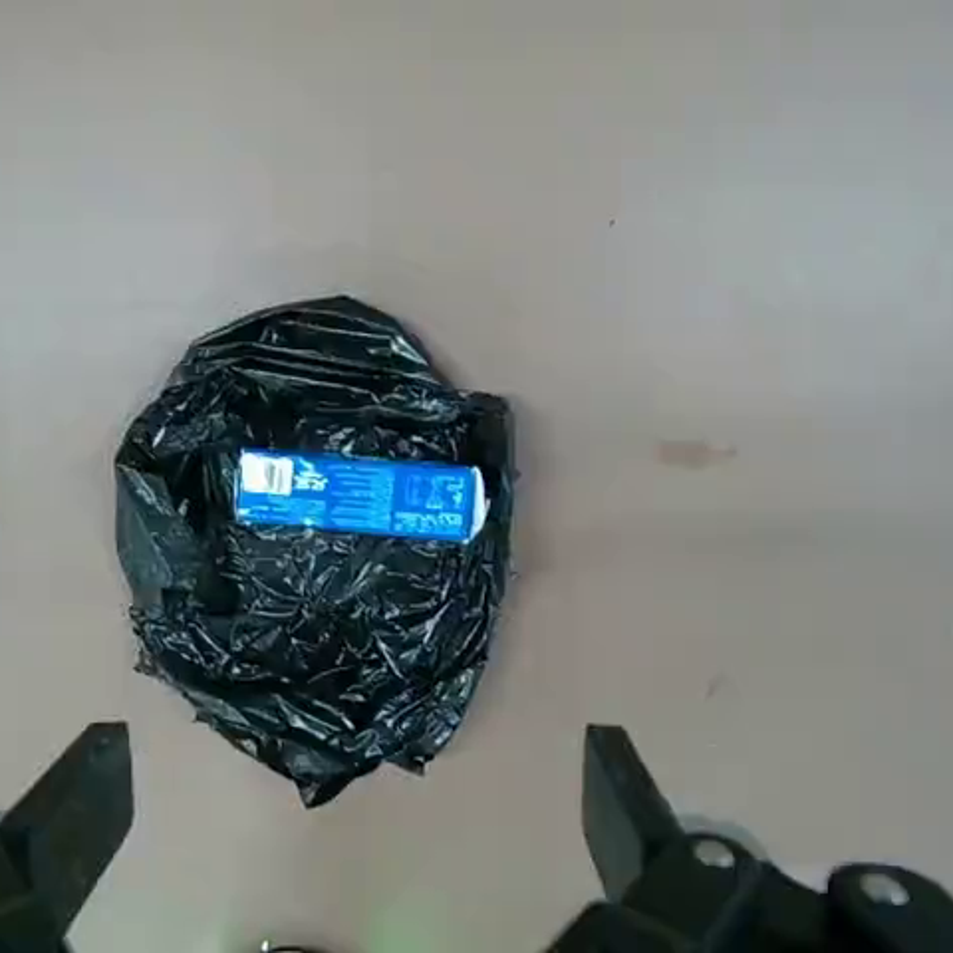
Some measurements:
Is the blue pack at pixel 322,491 positioned to the left or right of the gripper in this frame? Answer: Should be left.
